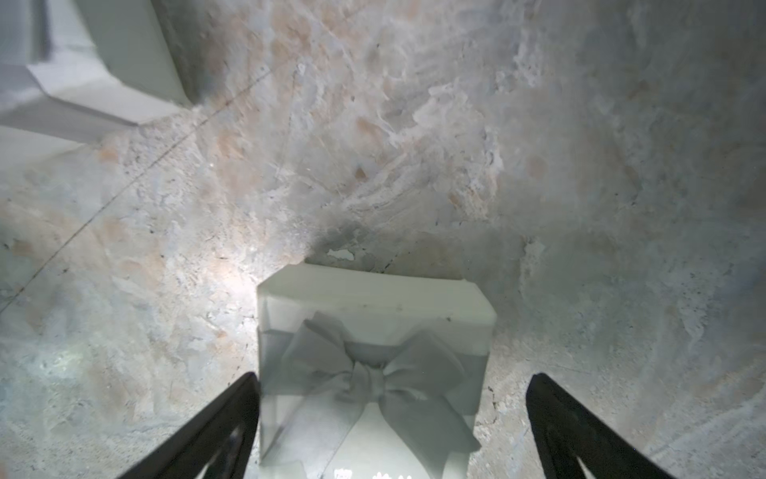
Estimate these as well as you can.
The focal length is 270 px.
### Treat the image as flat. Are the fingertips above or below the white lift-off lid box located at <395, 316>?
below

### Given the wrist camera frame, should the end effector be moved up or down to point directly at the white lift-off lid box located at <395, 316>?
up

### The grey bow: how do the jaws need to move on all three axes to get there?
28 mm to the left, then 1 mm down, then 16 mm back

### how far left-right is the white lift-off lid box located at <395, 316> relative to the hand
1 mm to the right

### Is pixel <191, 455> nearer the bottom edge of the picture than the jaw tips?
yes

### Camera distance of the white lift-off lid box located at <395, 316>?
roughly 79 mm

